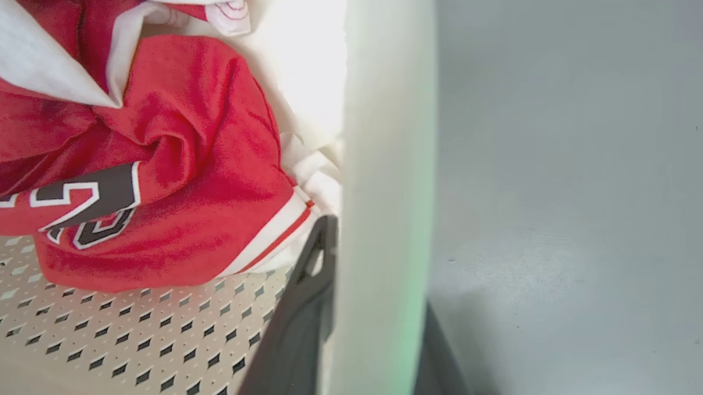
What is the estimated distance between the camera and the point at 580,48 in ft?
0.95

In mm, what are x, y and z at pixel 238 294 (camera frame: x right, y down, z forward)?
(-61, 52, 203)

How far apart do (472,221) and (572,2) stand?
0.19 m

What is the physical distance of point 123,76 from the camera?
7.44 inches

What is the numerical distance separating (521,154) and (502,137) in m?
0.02

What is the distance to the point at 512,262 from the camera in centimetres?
35.7

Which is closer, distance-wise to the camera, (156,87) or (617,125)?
(156,87)

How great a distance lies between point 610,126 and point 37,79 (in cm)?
36.7

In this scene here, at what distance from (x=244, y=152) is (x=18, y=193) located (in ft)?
0.35

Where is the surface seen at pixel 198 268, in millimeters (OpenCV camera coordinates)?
(-81, 37, 200)

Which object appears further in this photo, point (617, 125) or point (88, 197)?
point (617, 125)

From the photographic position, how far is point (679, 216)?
1.019 ft

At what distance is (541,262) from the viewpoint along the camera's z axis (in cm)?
35.2

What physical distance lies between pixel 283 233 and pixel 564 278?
0.28 m

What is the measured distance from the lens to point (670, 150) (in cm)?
29.6

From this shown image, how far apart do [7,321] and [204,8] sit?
18.9cm

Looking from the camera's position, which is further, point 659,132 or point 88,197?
point 659,132

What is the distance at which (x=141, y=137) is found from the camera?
7.49 inches

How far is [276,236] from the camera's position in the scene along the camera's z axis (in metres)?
0.20

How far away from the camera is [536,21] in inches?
11.40

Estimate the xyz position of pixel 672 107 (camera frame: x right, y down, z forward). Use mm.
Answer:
(241, -68, 287)
